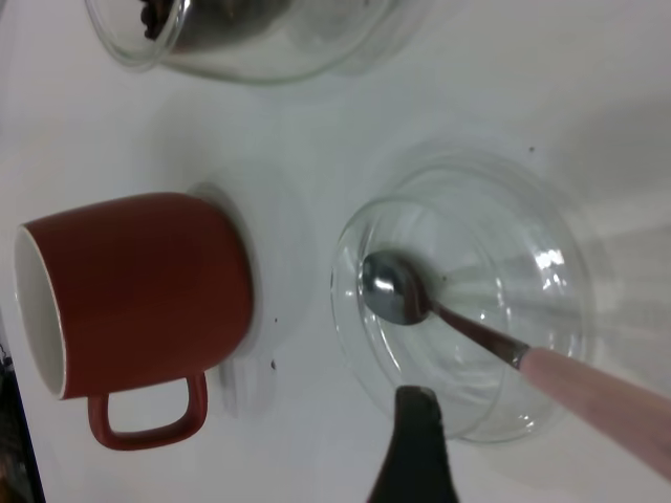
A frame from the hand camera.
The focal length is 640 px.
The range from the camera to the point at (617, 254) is 16.4 cm.
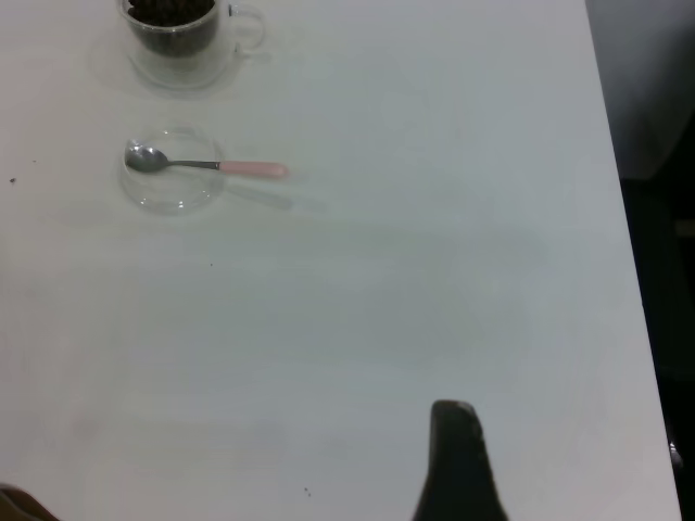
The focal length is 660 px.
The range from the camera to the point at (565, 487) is 45.2 cm.
